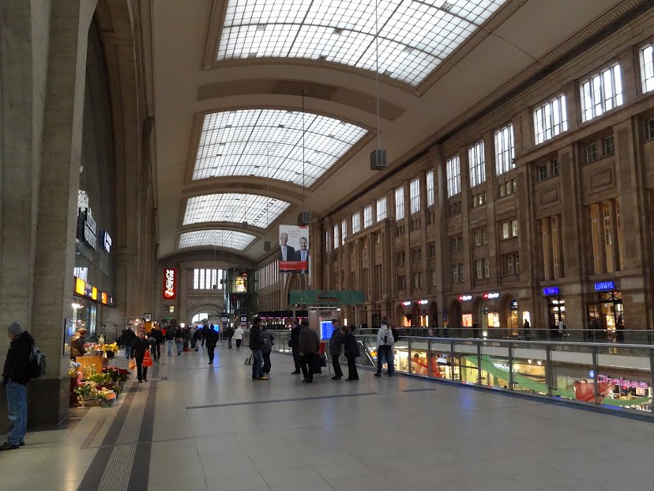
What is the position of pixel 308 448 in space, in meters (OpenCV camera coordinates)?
(-0.20, 2.20, 6.14)

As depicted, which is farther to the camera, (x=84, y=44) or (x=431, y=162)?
(x=431, y=162)

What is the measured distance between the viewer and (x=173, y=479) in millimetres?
5127

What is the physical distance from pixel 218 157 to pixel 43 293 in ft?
130

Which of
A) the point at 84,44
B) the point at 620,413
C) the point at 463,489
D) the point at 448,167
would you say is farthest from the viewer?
the point at 448,167

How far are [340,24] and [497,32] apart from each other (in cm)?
795

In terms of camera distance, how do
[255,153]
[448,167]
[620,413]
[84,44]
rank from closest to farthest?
[620,413], [84,44], [448,167], [255,153]

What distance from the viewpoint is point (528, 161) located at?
29.2 meters

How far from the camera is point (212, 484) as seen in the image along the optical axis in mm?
4917

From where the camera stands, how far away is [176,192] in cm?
5122

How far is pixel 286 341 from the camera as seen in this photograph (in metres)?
27.9

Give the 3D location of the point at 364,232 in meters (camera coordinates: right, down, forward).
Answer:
(3.40, -1.21, 51.01)

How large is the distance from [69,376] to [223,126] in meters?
33.2

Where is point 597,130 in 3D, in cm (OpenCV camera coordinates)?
(1209, -515, 2492)

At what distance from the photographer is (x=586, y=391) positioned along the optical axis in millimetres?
8604

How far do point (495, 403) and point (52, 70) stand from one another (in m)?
8.53

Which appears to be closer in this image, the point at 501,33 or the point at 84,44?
the point at 84,44

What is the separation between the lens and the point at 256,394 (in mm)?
11073

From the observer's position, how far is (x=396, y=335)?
15671 mm

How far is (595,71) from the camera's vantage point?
2535cm

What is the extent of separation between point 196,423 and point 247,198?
180 ft

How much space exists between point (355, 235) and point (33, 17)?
152ft

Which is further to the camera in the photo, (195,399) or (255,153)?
(255,153)
